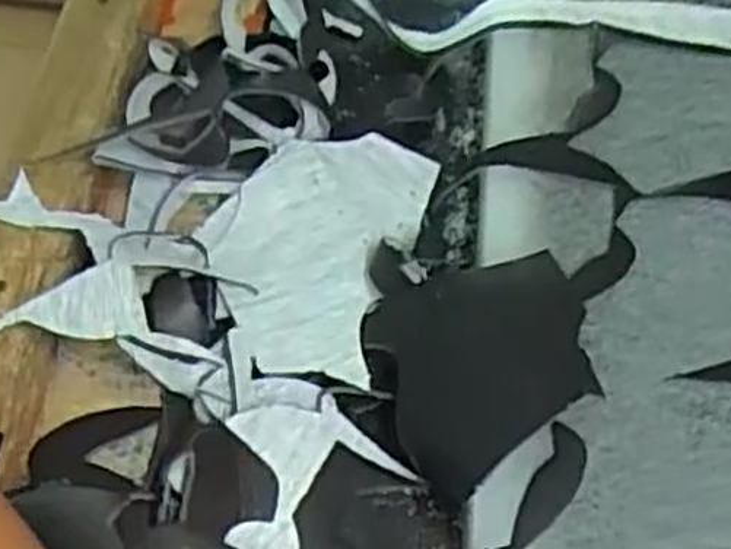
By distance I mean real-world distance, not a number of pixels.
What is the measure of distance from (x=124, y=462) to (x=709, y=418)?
0.258m

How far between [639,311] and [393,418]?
12.8 cm

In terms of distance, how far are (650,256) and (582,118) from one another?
0.308ft

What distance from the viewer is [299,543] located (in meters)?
0.430

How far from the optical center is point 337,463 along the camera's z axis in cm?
45.0

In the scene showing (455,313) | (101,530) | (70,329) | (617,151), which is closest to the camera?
(101,530)

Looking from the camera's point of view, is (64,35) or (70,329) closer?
(70,329)

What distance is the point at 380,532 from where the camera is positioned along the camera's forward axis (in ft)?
1.454

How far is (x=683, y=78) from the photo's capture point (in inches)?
22.32

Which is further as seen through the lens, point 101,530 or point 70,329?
point 70,329

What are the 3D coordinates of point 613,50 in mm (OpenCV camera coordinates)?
(142, -129, 574)

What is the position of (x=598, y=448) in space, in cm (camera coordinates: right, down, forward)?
(10.1, 7.6, 43.4)

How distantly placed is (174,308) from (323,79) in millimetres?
160

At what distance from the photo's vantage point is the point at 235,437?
1.413 feet

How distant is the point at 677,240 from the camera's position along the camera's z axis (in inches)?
19.76

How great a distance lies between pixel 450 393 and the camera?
0.459 meters

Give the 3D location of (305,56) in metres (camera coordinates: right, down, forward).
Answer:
(-0.034, -0.123, 0.568)

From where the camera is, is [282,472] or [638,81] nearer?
[282,472]

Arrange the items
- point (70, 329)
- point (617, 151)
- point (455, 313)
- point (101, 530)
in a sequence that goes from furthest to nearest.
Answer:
1. point (617, 151)
2. point (455, 313)
3. point (70, 329)
4. point (101, 530)

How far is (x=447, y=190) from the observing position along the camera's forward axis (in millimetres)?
548

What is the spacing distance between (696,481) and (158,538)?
0.746 feet

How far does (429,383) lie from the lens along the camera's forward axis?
462 millimetres

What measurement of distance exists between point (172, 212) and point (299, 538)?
179mm
